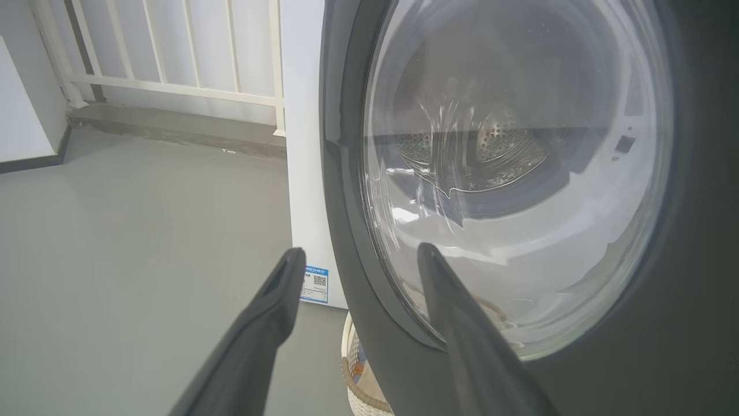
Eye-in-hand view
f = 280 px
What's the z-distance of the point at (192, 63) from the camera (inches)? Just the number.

46.4

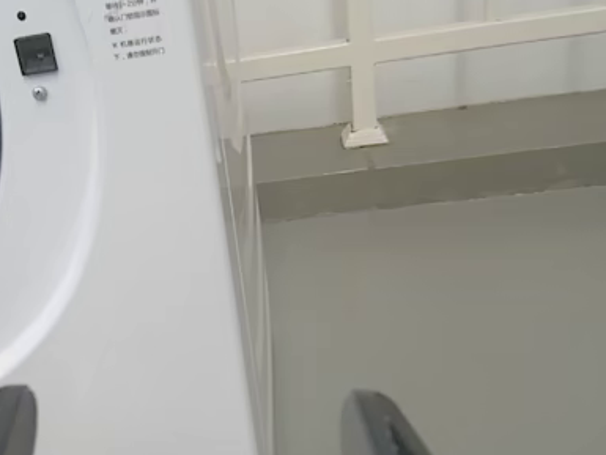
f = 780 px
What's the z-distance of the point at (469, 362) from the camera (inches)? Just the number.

34.2

